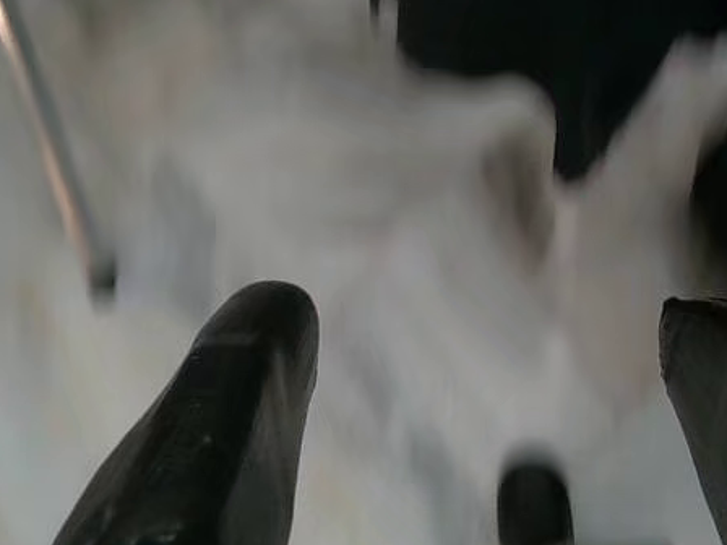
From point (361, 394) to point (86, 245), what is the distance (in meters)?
0.336

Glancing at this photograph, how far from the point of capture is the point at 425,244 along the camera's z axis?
74.2 centimetres

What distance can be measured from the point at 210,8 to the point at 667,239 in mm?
633

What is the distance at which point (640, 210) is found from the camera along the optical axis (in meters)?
0.727

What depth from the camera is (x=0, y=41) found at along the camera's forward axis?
0.572 m

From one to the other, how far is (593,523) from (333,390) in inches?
11.31

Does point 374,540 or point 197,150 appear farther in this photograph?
point 197,150

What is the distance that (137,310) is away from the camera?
75.3 centimetres

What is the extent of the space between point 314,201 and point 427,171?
0.140 m

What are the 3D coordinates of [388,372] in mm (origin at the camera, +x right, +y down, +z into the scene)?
(28, 104, 689)

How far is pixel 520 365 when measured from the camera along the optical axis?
0.674 m

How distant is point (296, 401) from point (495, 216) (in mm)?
680

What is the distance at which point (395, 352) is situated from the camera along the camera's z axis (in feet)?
2.281

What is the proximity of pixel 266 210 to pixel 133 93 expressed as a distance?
0.758 ft

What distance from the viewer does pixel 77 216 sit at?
0.719 metres

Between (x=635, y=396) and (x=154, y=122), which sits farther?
(x=154, y=122)

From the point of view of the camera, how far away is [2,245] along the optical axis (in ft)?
2.695

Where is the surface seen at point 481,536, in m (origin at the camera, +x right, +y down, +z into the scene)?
(0.115, 0.255, 0.633)

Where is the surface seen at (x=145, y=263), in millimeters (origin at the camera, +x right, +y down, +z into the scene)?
(-246, -10, 773)

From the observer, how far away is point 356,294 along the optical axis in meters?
0.728
